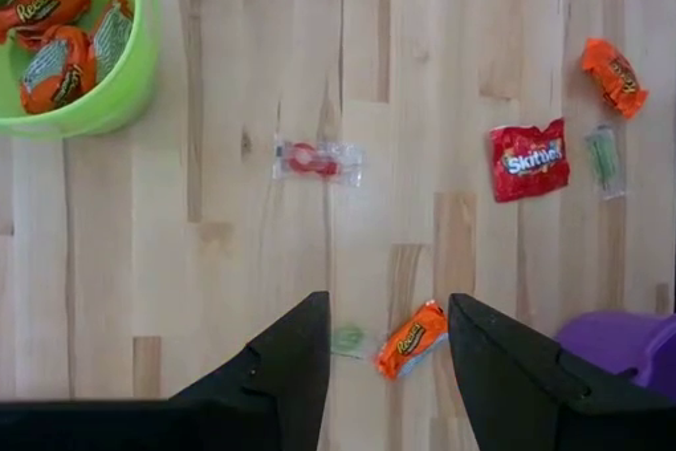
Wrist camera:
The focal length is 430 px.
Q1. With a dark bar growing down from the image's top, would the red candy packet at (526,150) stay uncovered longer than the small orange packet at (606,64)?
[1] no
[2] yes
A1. 2

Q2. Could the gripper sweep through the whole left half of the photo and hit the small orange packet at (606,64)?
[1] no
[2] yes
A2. 1

